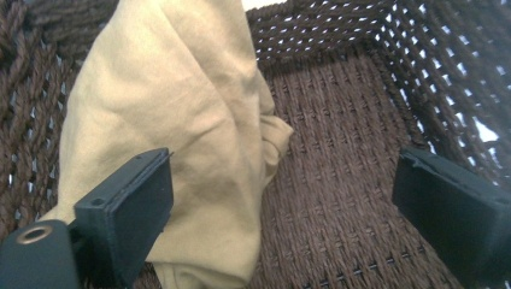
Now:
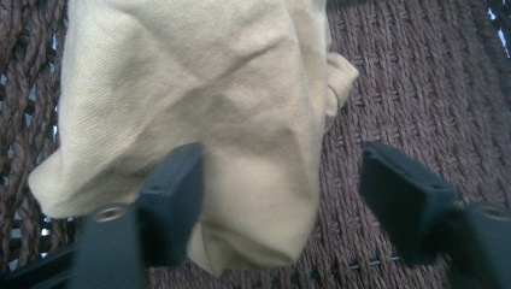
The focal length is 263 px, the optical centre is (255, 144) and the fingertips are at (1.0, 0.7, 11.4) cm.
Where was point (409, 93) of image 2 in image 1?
[340, 139]
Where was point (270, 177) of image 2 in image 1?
[224, 219]
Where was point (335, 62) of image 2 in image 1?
[274, 123]
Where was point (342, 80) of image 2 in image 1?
[280, 136]
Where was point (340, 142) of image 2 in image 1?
[289, 183]
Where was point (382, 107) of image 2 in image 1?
[320, 152]
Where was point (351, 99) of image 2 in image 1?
[295, 147]
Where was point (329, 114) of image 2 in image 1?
[272, 164]
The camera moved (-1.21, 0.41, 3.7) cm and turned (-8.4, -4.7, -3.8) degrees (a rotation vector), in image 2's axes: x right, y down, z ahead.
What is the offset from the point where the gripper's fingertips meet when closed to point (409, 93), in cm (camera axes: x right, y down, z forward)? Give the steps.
Match in image 1: (340, 139)
Lens distortion: small
With the camera's turn undone = (340, 139) rotated by (8.4, 4.7, 3.8) degrees = (367, 106)
Disparity in x = 367 − 409 = -42 px
Pixels from centre = 367 − 255 = 112 px
Depth = (focal length × move right − pixels from centre × move ahead) / disparity = (263 × (-1.21) − 112 × 3.7) / (-42) = (-318.23 − 414.4) / (-42) = -732.63 / (-42) = 17.4 cm
Right of the camera = (x − centre x) × depth / focal length = (409 − 255) × 17.4 / 263 = 10.2 cm
Down from the camera = (y − centre y) × depth / focal length = (93 − 144) × 17.4 / 263 = -3.4 cm
Offset = (right, down, depth) − fingertips = (10.2, -3.4, 17.4) − (1.0, 0.7, 11.4) = (9.2, -4.1, 6.0) cm
Would closing now pinch that exact spot? no
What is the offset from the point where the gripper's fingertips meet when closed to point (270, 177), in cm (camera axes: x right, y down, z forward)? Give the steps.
Match in image 1: (224, 219)
Lens distortion: small
With the camera's turn undone = (224, 219) rotated by (8.4, 4.7, 3.8) degrees = (243, 177)
Disparity in x = 243 − 270 = -27 px
Pixels from centre = 243 − 255 = -12 px
Depth = (focal length × move right − pixels from centre × move ahead) / disparity = (263 × (-1.21) − (-12) × 3.7) / (-27) = (-318.23 − (-44.4)) / (-27) = -273.83 / (-27) = 10.1 cm
Right of the camera = (x − centre x) × depth / focal length = (270 − 255) × 10.1 / 263 = 0.6 cm
Down from the camera = (y − centre y) × depth / focal length = (177 − 144) × 10.1 / 263 = 1.3 cm
Offset = (right, down, depth) − fingertips = (0.6, 1.3, 10.1) − (1.0, 0.7, 11.4) = (-0.4, 0.6, -1.3) cm
Would closing now pinch that exact spot? yes
